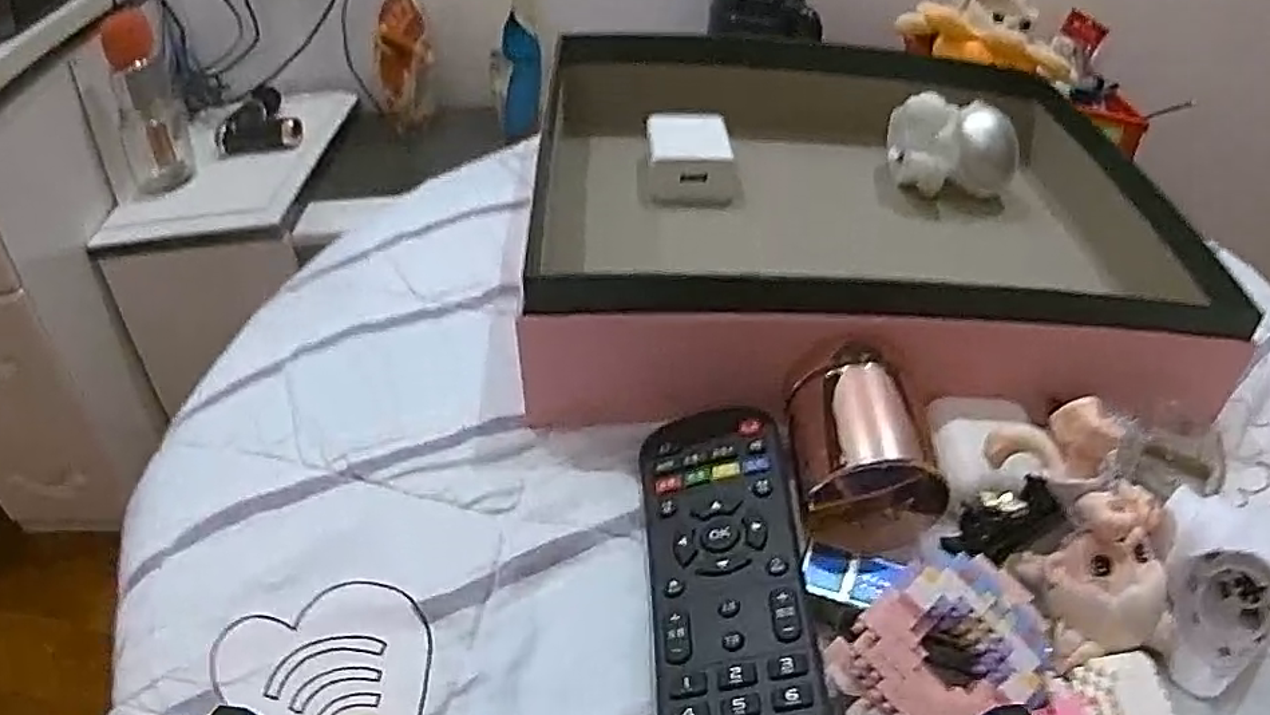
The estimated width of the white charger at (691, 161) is 4.1 centimetres.
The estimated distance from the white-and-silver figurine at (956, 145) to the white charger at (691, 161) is 13.0 centimetres.
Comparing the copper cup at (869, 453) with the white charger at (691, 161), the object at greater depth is the white charger.
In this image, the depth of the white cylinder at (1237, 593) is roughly 19.4 centimetres.
